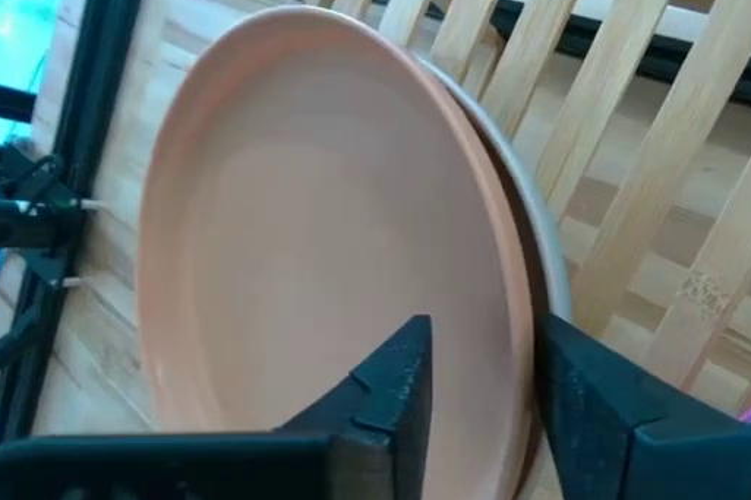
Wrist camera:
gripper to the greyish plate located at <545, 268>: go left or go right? To center on the greyish plate located at <545, 268>, the arm must translate right.
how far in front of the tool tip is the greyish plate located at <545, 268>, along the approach In the pointing direction, the distance still to close between the jaws and the greyish plate located at <545, 268> is 0.6 centimeters.
